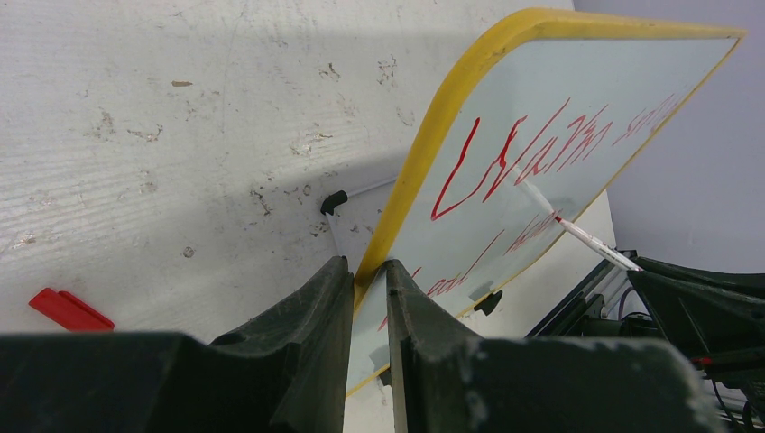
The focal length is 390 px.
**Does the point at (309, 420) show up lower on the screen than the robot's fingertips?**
yes

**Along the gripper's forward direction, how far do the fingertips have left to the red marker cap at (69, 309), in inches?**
0.3 inches

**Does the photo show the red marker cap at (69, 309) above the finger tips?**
no

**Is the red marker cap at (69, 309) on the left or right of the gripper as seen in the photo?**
left

